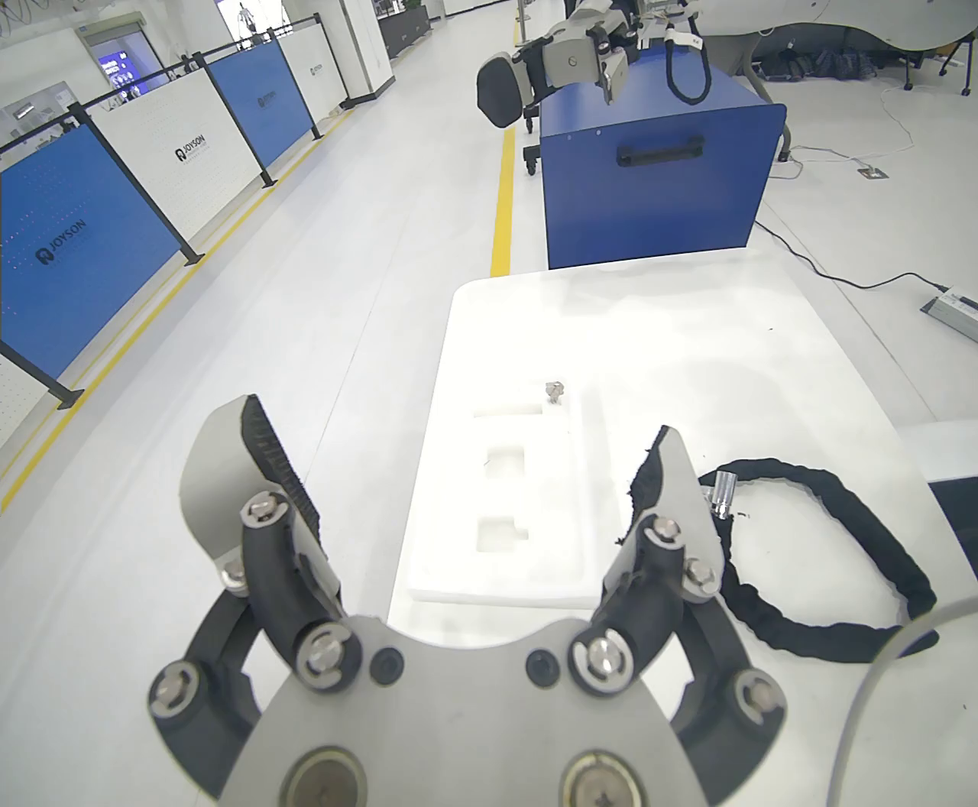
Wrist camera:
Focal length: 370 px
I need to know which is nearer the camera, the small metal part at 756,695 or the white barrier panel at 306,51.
small metal part

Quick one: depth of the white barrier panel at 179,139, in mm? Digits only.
2725

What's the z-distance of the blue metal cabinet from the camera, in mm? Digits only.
648

